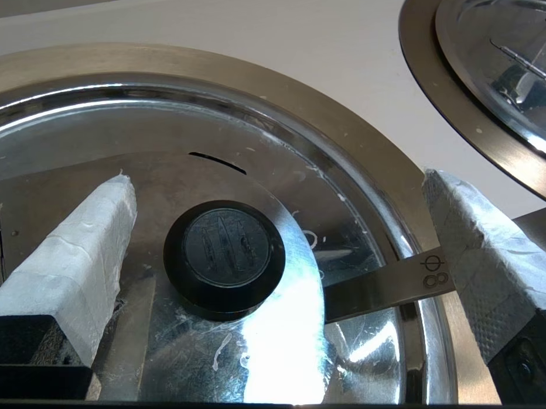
### Someone meant to say 'the right one' of the ladle handle and the black knob, as the camera sees them, but said 'the left one' by mistake. Which did they intend, the ladle handle or the black knob?
the ladle handle

### Is the claim 'the ladle handle is not on the right side of the photo' correct?
no

